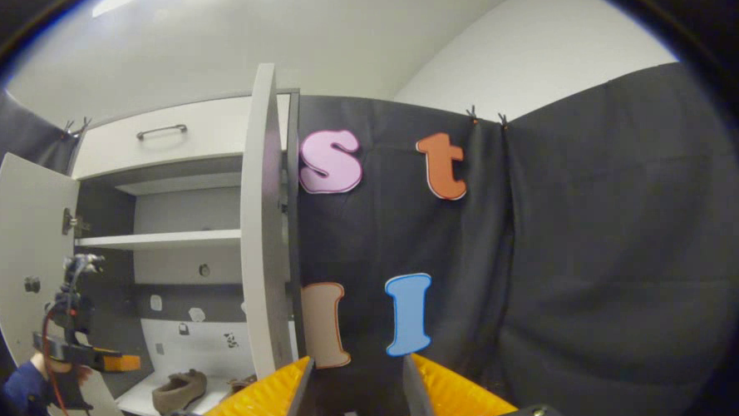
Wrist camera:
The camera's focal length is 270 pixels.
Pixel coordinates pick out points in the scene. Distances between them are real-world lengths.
Measure how far the spot at pixel [386, 153] and the spot at pixel [167, 95] are from each other. Reply in plain English.
Answer:
Somewhere around 220.1 cm.
Determine whether the spot at pixel [159, 113] or the spot at pixel [510, 282] is closer to the camera. Reply in plain English.
Answer:
That's the spot at pixel [159, 113].
distance camera the spot at pixel [209, 193]
Reply in plain English.
Answer:
63.8 cm, roughly.
